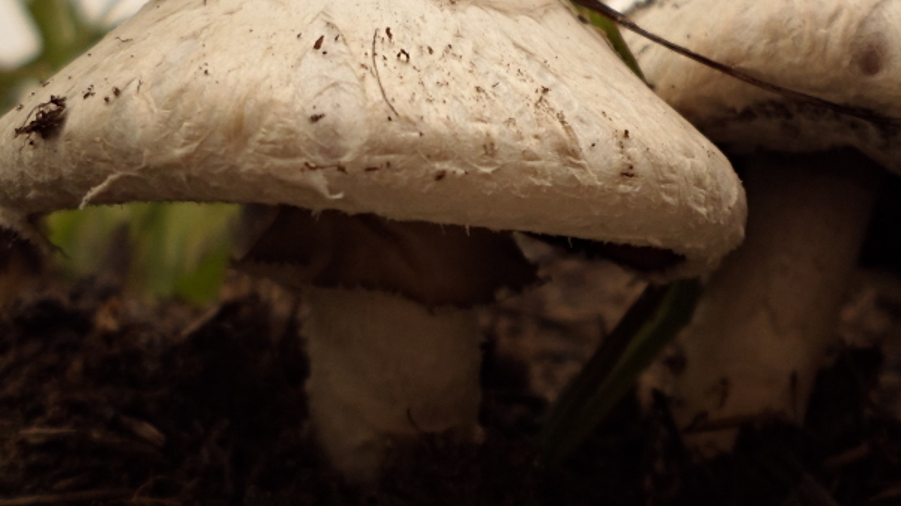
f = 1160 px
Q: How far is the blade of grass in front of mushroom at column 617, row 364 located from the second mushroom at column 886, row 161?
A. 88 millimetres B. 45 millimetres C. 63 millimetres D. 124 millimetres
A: B
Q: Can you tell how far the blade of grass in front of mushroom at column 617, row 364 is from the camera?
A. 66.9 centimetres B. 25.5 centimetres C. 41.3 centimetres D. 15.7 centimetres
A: D
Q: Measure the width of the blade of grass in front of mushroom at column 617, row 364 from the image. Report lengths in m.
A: 0.007 metres
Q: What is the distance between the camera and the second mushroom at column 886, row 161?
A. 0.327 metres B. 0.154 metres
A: B
